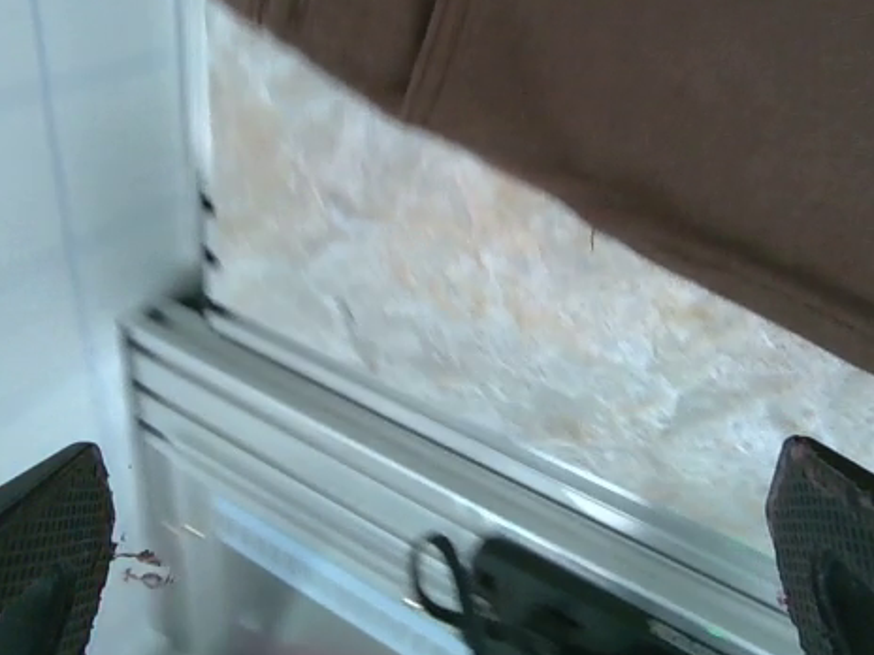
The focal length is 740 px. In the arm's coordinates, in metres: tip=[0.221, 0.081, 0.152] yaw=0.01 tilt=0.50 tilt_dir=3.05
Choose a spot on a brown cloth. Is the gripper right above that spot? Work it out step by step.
Brown cloth: at (677, 14)
Spot straight below the gripper: (675, 162)
Gap right in the picture ≈ -0.004 m
Gap up in the picture ≈ 0.041 m
Picture right, in the arm's axes = (cos(yaw), sin(yaw)) = (cos(0.01), sin(0.01)) = (1.000, 0.010)
Picture up, in the arm's axes = (-sin(yaw), cos(yaw)) = (-0.010, 1.000)
Move = gap right × picture right + gap up × picture up = -0.004 × (1.000, 0.010) + 0.041 × (-0.010, 1.000) = (-0.004, 0.041) m
Target = tip + move = (0.221, 0.081) + (-0.004, 0.041) = (0.217, 0.122) m
Length of the move = √((-0.004)² + 0.041²) = 0.041 m
Lined up (within 0.02 m)? 0.041 ≥ 0.02, so no
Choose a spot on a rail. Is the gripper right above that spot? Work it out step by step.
Rail: at (392, 486)
Spot straight below the gripper: (675, 162)
Gap right in the picture ≈ -0.109 m
Gap up in the picture ≈ -0.175 m
Picture right, in the arm's axes = (cos(yaw), sin(yaw)) = (cos(0.01), sin(0.01)) = (1.000, 0.010)
Picture up, in the arm's axes = (-sin(yaw), cos(yaw)) = (-0.010, 1.000)
Move = gap right × picture right + gap up × picture up = -0.109 × (1.000, 0.010) + (-0.175) × (-0.010, 1.000) = (-0.107, -0.176) m
Target = tip + move = (0.221, 0.081) + (-0.107, -0.176) = (0.114, -0.095) m
Length of the move = √((-0.107)² + (-0.176)²) = 0.206 m
Lined up (within 0.02 m)? 0.206 ≥ 0.02, so no
